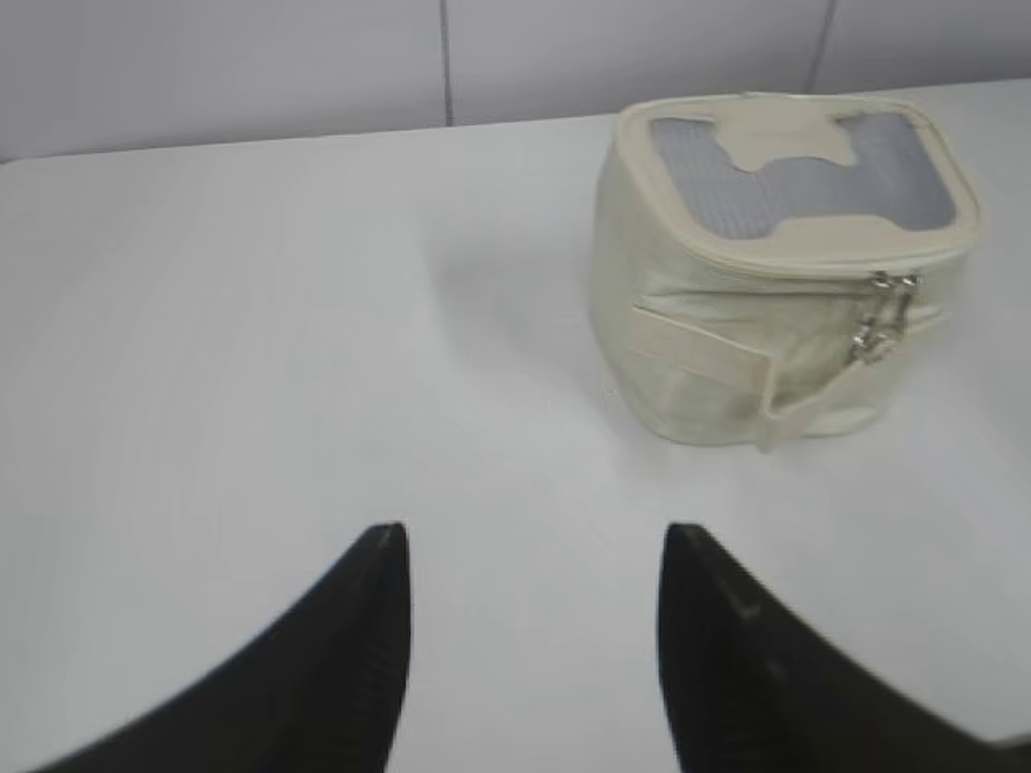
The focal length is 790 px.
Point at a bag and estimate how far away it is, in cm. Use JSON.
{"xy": [785, 237], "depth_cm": 35.1}
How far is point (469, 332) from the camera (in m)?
0.51
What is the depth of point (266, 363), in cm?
48.3
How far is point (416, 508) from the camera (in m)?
0.42
